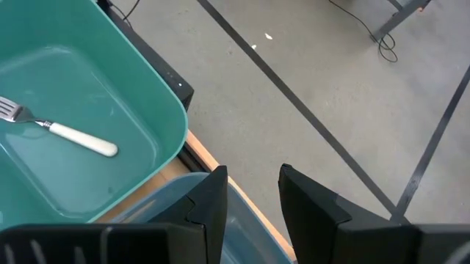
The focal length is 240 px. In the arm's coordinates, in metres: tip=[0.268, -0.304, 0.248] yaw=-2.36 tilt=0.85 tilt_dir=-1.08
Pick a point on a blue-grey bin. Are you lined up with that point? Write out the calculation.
Blue-grey bin: at (252, 246)
Spot straight below the gripper: (184, 221)
Offset right in the image: about 0.073 m
Offset up in the image: about -0.032 m
Image right, in the arm's axes = (cos(yaw), sin(yaw)) = (cos(-2.36), sin(-2.36)) = (-0.710, -0.704)
Image up, in the arm's axes = (-sin(yaw), cos(yaw)) = (0.704, -0.710)
Move = offset right * image right + offset up * image up = 0.073 * (-0.710, -0.704) + (-0.032) * (0.704, -0.710) = (-0.074, -0.029) m
Goal = tip + move = (0.268, -0.304) + (-0.074, -0.029) = (0.194, -0.333) m
Length of the move = sqrt((-0.074)^2 + (-0.029)^2) = 0.079 m
Lined up (within 0.02 m)? 0.079 >= 0.02, so no
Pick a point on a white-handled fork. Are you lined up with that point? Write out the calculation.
White-handled fork: at (15, 114)
Spot straight below the gripper: (184, 221)
Offset right in the image: about -0.226 m
Offset up in the image: about 0.120 m
Image right, in the arm's axes = (cos(yaw), sin(yaw)) = (cos(-2.36), sin(-2.36)) = (-0.710, -0.704)
Image up, in the arm's axes = (-sin(yaw), cos(yaw)) = (0.704, -0.710)
Move = offset right * image right + offset up * image up = -0.226 * (-0.710, -0.704) + 0.120 * (0.704, -0.710) = (0.245, 0.074) m
Goal = tip + move = (0.268, -0.304) + (0.245, 0.074) = (0.513, -0.230) m
Length of the move = sqrt(0.245^2 + 0.074^2) = 0.256 m
Lined up (within 0.02 m)? 0.256 >= 0.02, so no
